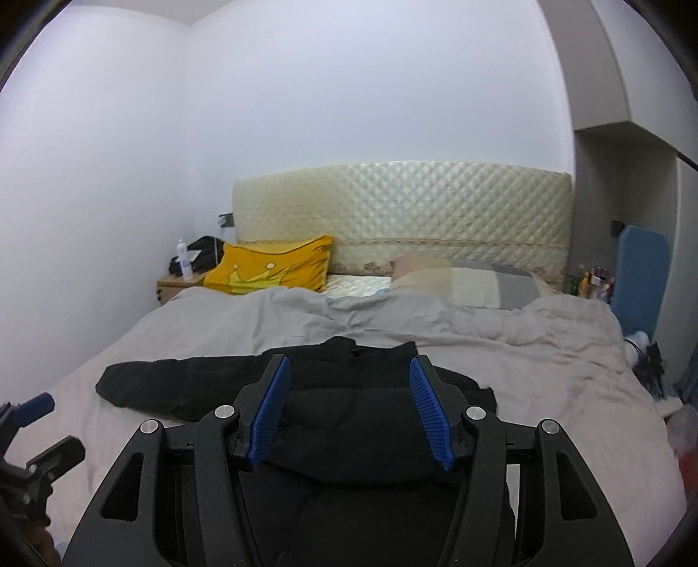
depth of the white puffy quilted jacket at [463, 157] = White puffy quilted jacket not visible
the jacket at [349, 436] camera distance = 33.7 centimetres
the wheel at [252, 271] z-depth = Not found
